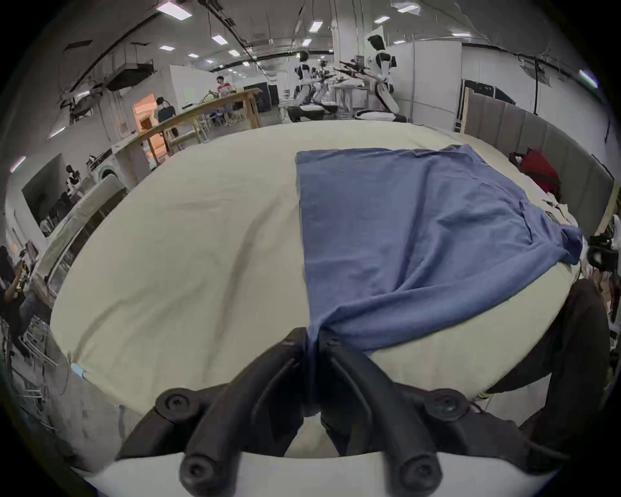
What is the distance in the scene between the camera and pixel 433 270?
157mm

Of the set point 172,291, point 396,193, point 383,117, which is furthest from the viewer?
point 383,117

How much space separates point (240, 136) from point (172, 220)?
0.717 m

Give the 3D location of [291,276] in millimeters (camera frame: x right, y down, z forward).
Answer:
(-18, 27, 177)

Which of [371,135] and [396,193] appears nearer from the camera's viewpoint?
[396,193]

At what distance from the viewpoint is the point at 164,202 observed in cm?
34.9

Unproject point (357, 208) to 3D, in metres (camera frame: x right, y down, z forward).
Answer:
(0.065, -0.056, 0.245)

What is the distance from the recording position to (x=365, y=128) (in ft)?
2.134

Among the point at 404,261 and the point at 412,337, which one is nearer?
the point at 412,337

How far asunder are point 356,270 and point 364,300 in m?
0.045

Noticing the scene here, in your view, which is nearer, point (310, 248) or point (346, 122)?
point (310, 248)

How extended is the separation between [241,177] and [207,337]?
0.329m

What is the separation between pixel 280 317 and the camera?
0.488 feet

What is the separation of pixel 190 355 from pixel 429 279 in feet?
0.759

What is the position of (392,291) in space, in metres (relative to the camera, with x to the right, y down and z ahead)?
(0.070, 0.036, 0.146)

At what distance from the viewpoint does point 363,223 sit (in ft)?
0.741

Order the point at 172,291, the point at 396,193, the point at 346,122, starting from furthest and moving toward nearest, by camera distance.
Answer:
the point at 346,122, the point at 396,193, the point at 172,291

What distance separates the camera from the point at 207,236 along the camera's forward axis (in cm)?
23.1

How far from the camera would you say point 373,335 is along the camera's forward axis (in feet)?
0.418

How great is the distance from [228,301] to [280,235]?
0.096 metres

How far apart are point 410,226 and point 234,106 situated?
23.620 ft

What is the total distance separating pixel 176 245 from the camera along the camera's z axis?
227 millimetres

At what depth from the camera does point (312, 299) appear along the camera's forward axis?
0.161 meters
